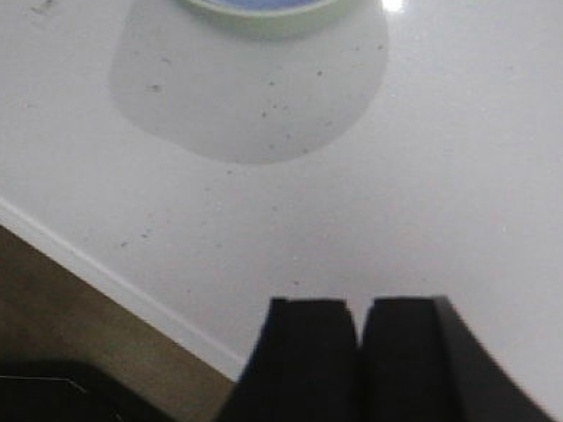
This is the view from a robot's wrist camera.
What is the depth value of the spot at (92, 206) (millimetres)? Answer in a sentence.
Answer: The depth of the spot at (92, 206) is 342 millimeters.
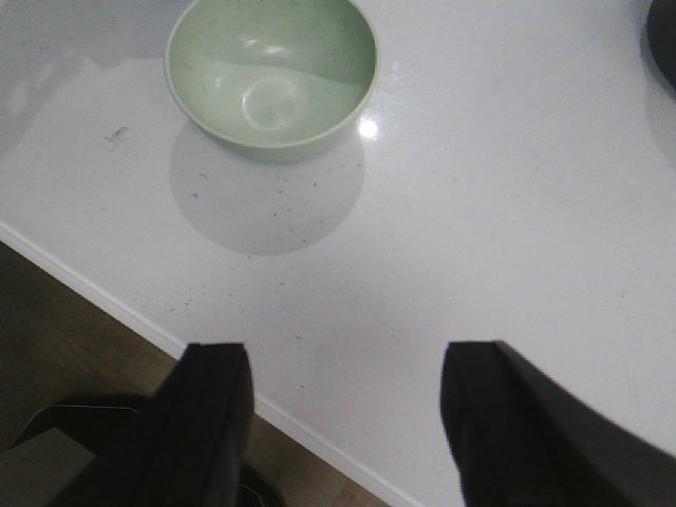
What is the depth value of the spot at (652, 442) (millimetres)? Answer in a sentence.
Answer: The depth of the spot at (652, 442) is 307 millimeters.
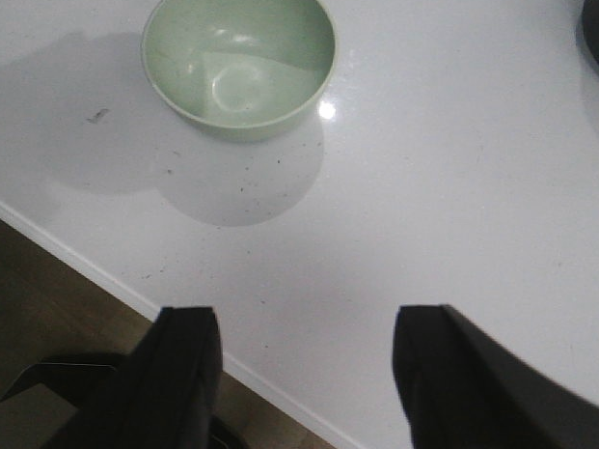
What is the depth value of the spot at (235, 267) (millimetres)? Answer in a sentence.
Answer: The depth of the spot at (235, 267) is 331 millimeters.
